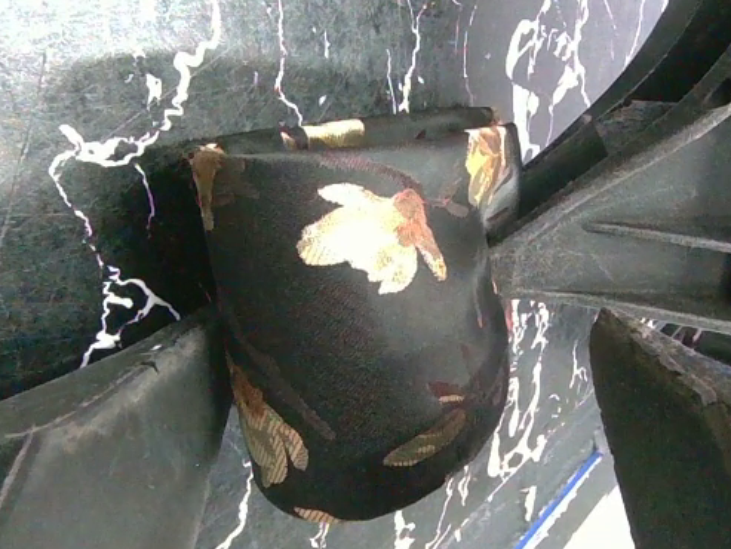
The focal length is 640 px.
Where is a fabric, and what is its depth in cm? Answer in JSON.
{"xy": [352, 215], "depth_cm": 10.8}
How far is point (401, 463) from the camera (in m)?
0.12
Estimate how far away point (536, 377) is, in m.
0.31
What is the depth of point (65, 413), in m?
0.08
